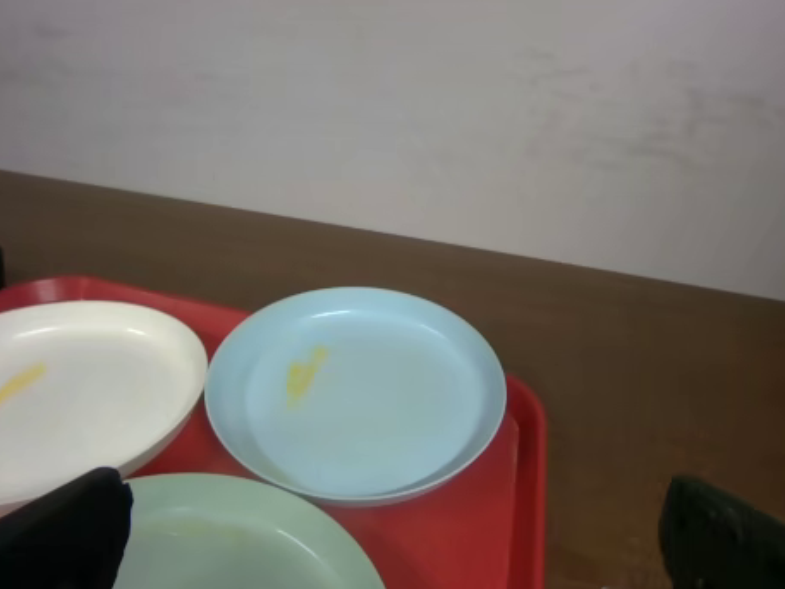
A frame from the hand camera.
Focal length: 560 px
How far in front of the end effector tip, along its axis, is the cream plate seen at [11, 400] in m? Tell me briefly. About 0.207 metres.
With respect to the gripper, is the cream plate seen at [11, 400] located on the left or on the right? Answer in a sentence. That's left.
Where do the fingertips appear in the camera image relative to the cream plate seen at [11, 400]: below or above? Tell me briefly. In the camera image, the fingertips are below the cream plate seen at [11, 400].
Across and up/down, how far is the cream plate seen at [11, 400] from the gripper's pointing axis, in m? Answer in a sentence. Move the gripper 0.234 metres to the left and 0.128 metres down.
